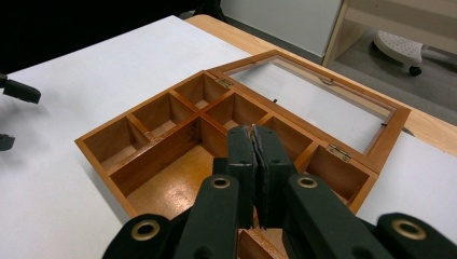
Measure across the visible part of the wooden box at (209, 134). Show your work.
True size ≈ 40.2 cm
Edge pixels: (76, 139), (401, 128)
Apparent size = √((401 − 76)² + (139 − 128)²) = 325 px
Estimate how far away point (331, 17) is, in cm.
140.3
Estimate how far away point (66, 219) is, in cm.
25.0
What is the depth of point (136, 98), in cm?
38.4
